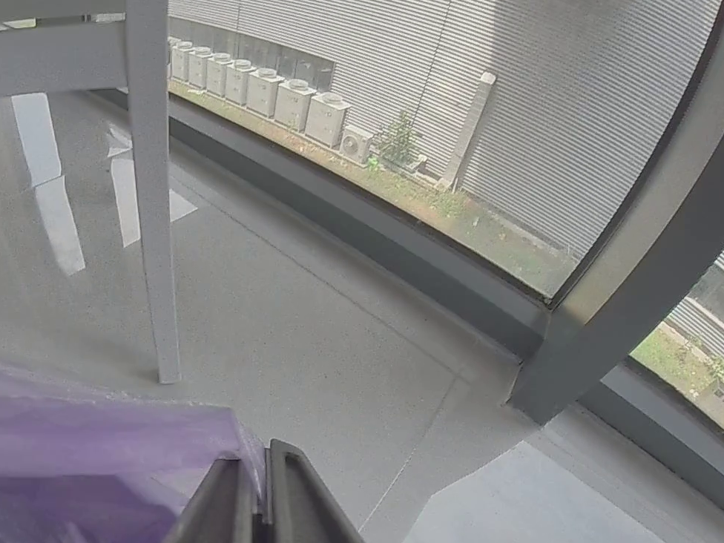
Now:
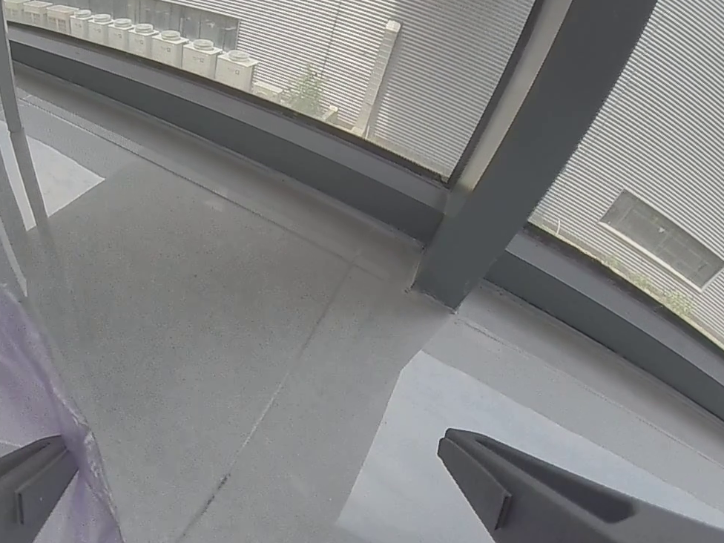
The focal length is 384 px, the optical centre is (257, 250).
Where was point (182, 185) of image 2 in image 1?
[311, 280]
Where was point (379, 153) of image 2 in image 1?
[491, 268]
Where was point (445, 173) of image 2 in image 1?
[548, 293]
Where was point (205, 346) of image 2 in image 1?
[332, 444]
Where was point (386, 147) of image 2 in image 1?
[498, 264]
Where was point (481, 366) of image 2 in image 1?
[557, 479]
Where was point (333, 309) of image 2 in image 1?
[439, 418]
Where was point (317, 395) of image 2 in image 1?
[420, 495]
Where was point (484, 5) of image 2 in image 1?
[606, 152]
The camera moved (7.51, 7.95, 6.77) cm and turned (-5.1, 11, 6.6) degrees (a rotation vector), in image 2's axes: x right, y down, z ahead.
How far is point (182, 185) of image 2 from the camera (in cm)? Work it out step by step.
Same point in image 1: (311, 280)
Lens distortion: small
With the camera's turn undone = (311, 280) rotated by (5.1, -11, -6.6) degrees = (238, 244)
Parallax in y = 244 - 185 = 59 px
Pixels from centre = 244 - 250 = -6 px
Depth = (focal length * move down - pixels from centre * move ahead) / parallax = (384 * 7.95 - (-6) * 6.77) / 59 = (3052.8 - (-40.62)) / 59 = 3093.42 / 59 = 52.4 cm
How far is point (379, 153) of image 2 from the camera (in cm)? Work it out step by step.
Same point in image 1: (491, 268)
Lens distortion: too large to triangulate
Depth ≈ 52.6 cm
